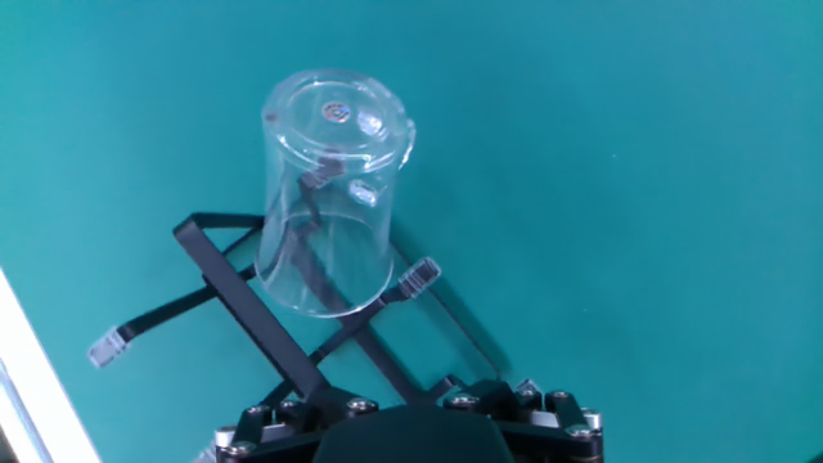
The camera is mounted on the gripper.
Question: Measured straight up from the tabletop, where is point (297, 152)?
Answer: about 15.1 centimetres

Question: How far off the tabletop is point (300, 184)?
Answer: about 13.3 centimetres

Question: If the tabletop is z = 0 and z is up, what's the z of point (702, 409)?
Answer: about 0.0 centimetres

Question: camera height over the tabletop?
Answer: about 43.6 centimetres

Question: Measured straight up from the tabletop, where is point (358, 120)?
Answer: about 13.2 centimetres

